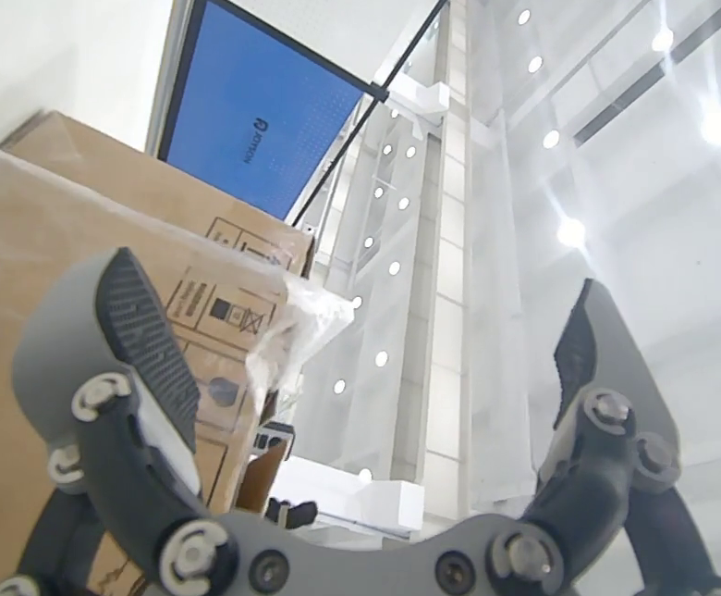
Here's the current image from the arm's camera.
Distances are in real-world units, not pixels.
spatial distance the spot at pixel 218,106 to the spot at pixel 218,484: 9 ft
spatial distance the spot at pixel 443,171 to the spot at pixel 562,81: 6 ft
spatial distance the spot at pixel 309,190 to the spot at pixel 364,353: 11 ft
